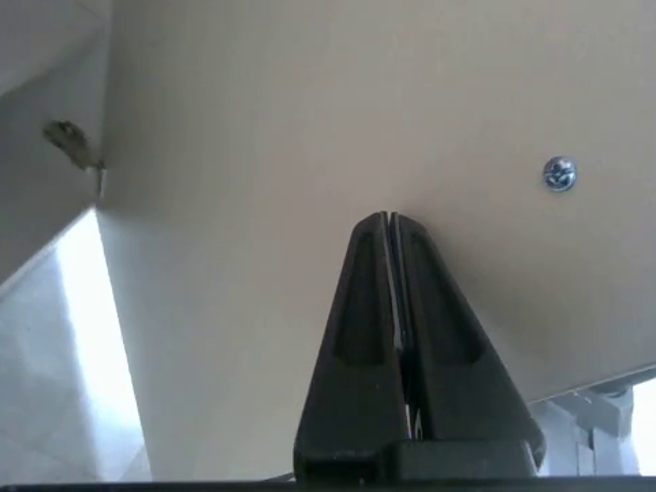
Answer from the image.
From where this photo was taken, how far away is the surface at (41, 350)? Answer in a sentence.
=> I'd say 62.5 centimetres.
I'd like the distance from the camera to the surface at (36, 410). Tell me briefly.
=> About 58.9 centimetres from the camera.
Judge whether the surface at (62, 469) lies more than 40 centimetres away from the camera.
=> Yes
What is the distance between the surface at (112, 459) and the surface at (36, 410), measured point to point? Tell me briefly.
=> About 11.6 centimetres.
